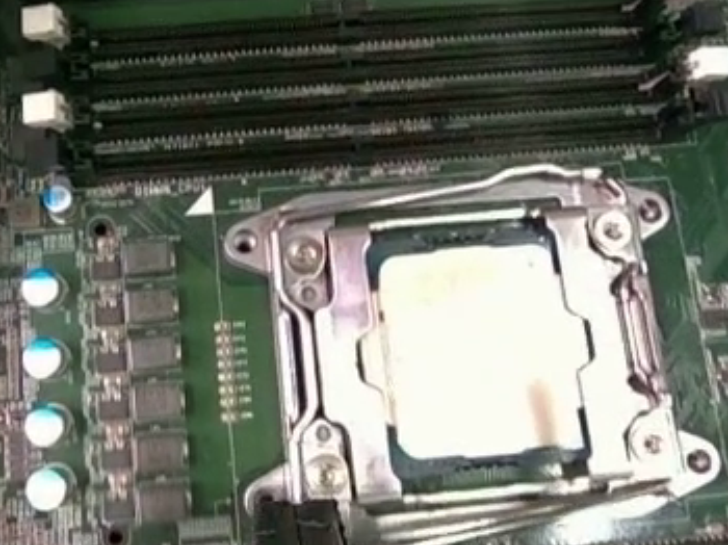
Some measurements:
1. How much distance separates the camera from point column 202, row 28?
I'd say 191 millimeters.
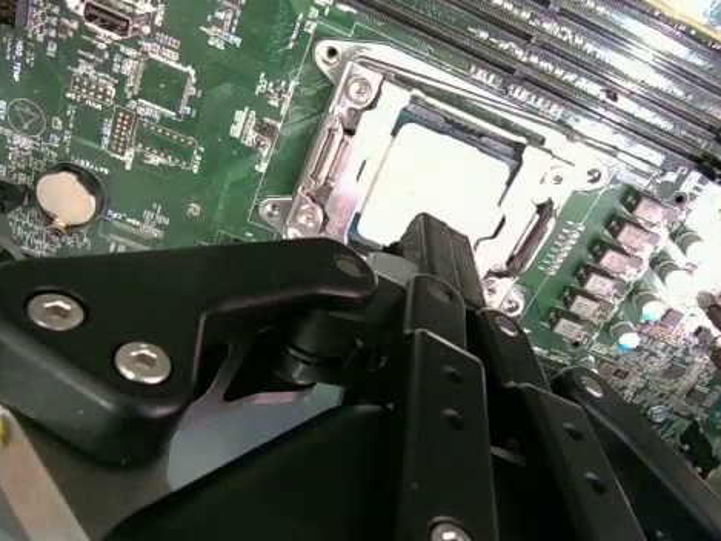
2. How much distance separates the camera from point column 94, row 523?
I'd say 66 millimeters.
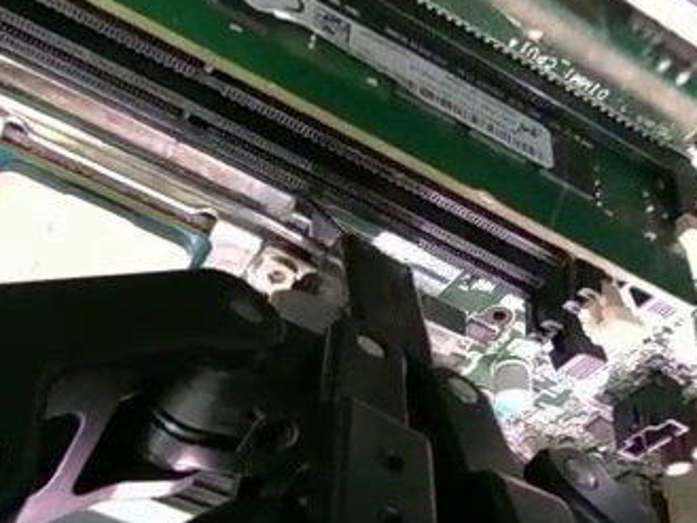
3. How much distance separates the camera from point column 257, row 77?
I'd say 100 millimeters.
